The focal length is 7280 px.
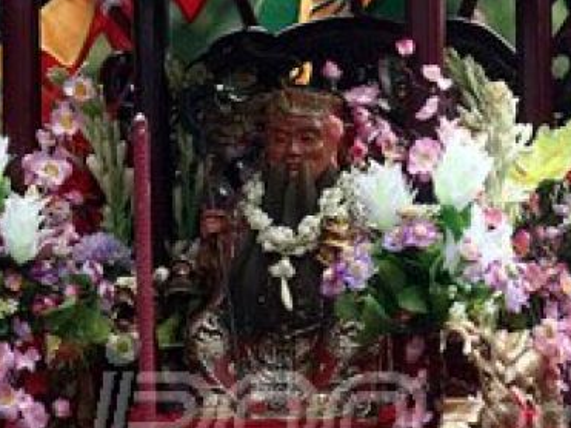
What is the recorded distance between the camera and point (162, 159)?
601 inches

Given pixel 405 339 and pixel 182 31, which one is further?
pixel 182 31

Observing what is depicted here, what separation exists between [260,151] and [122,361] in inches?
26.8

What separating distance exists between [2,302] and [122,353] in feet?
1.14

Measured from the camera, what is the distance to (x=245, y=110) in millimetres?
15095

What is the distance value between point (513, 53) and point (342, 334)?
1.25m

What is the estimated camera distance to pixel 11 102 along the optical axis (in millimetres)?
14598

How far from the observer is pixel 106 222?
1473 centimetres

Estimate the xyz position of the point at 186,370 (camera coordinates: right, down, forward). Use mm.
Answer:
(-199, 316, 14721)

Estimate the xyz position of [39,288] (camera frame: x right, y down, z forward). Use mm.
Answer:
(-483, 146, 14277)

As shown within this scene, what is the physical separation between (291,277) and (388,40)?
73cm

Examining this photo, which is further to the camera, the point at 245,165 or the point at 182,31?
the point at 182,31

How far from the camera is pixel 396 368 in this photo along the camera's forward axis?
1392 centimetres

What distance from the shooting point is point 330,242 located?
14.4m

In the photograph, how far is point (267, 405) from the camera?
14446 mm

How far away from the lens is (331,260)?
14.2 metres

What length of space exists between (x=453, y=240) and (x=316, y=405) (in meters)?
1.02

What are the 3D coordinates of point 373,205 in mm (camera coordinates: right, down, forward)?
(163, -16, 13515)

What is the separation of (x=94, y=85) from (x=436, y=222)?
6.00ft

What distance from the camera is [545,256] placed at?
14262 mm
